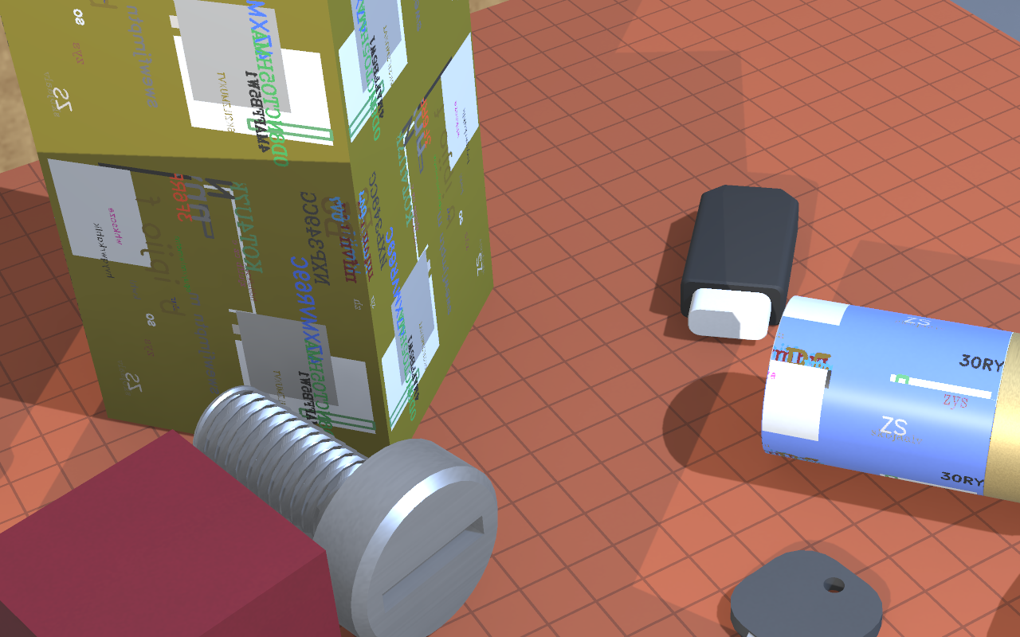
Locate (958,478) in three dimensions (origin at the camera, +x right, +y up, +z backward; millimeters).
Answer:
(87, -31, -359)

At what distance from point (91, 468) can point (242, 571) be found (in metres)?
0.100

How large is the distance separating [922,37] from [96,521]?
291 mm

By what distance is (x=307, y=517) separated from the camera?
0.348 metres

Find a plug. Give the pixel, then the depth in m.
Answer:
(739, 261), 0.418 m

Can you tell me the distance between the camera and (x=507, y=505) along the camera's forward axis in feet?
1.241

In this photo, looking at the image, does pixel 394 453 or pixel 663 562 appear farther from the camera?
pixel 663 562

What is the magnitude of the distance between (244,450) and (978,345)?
0.472 feet

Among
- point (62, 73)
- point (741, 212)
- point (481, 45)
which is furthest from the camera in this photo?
point (481, 45)

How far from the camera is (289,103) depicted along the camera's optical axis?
33.4 cm

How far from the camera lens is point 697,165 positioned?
0.470 m

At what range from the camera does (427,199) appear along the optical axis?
381 millimetres

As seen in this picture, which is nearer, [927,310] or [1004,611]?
[1004,611]

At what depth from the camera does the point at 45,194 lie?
478 mm

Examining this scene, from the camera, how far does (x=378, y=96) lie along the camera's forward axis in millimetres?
347

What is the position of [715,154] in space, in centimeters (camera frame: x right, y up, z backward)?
(5.3, 4.2, -47.3)

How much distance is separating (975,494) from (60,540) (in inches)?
6.94

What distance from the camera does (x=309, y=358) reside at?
14.72 inches
